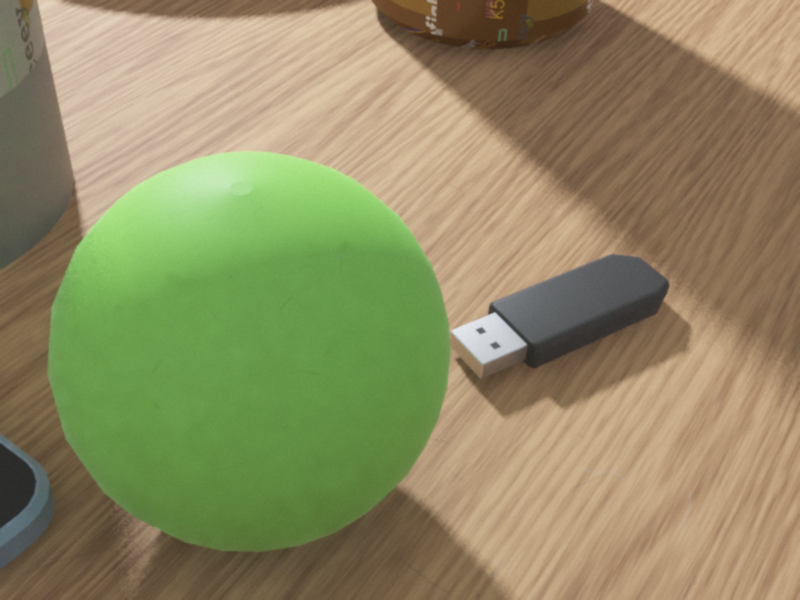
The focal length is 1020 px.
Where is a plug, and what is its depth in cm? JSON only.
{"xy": [561, 314], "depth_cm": 22.3}
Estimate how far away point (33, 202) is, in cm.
24.1
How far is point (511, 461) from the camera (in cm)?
20.1
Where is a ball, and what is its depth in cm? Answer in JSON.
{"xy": [249, 351], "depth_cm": 14.1}
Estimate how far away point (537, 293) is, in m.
0.228
